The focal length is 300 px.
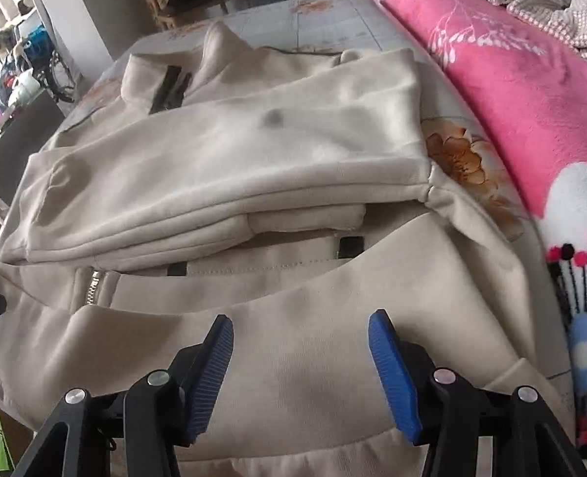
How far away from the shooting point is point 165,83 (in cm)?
30.7

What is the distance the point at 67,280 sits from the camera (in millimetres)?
186

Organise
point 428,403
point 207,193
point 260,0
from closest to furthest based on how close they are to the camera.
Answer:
point 428,403 < point 207,193 < point 260,0

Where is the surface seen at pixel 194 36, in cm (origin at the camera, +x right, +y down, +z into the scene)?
(-19.7, -40.0, 47.7)

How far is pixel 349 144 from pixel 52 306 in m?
0.255

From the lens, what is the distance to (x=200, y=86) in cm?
29.9

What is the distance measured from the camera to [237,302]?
167 millimetres

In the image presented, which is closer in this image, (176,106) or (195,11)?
(176,106)

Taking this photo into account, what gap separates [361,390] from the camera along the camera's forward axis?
0.117 meters

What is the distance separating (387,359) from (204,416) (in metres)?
0.061

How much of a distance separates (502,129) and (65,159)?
43.7 cm

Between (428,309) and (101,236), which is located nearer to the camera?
(428,309)

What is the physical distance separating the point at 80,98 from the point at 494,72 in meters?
2.140

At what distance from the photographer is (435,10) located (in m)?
0.325

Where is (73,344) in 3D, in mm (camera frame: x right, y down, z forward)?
(-128, 60, 133)

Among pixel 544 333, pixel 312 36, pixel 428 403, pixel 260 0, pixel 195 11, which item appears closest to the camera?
pixel 428 403

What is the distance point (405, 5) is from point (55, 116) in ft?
5.230

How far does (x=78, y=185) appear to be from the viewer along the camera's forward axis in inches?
9.93

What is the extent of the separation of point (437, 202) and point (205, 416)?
14.4 centimetres

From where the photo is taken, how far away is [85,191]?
24.7 centimetres

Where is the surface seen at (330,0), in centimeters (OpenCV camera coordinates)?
(7.1, -47.7, 46.2)

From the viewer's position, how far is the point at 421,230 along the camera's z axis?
0.471ft

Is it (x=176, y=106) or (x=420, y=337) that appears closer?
(x=420, y=337)
